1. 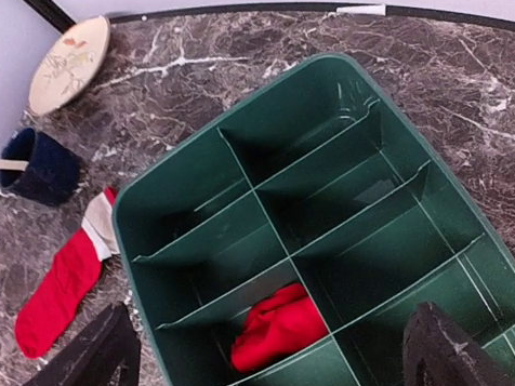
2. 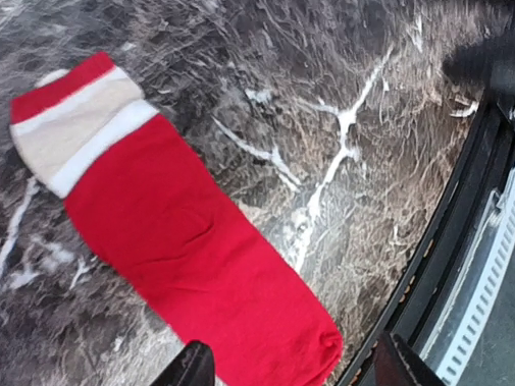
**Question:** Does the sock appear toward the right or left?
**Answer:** left

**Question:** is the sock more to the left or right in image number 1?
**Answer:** left

